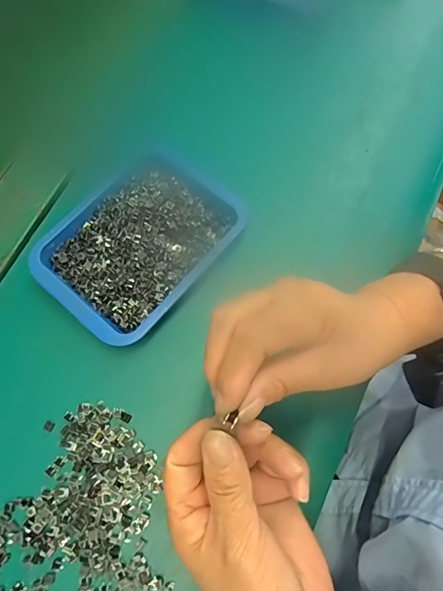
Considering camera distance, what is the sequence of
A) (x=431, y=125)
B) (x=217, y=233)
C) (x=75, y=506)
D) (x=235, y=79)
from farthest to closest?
(x=235, y=79) → (x=431, y=125) → (x=217, y=233) → (x=75, y=506)

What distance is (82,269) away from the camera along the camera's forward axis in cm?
34.2

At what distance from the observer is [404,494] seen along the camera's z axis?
30.2 cm

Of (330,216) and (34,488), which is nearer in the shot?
(34,488)

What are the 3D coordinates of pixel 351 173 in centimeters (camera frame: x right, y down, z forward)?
(11.7, -11.0, 38.7)

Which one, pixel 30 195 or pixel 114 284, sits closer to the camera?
pixel 114 284

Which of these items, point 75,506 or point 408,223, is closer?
point 75,506

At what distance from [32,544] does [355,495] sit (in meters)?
0.270

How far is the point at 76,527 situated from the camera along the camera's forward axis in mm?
295

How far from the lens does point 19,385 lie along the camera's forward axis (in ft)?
1.077

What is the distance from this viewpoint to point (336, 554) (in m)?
0.391

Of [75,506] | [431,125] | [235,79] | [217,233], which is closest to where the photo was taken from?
[75,506]

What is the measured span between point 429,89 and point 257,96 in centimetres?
18.1

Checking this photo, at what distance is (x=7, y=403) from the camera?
324 mm

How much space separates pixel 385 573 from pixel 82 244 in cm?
32.2

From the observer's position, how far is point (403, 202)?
373mm

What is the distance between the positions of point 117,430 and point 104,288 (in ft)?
0.353

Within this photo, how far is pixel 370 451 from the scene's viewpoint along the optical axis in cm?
41.2

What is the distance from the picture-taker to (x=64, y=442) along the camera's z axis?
314 mm

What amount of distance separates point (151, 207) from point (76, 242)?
0.068m

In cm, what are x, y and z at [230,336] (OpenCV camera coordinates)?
(0.5, 2.0, 21.3)

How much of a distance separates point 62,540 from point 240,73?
1.607 ft

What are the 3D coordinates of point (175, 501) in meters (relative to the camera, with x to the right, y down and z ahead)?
(-0.024, 0.109, 0.226)
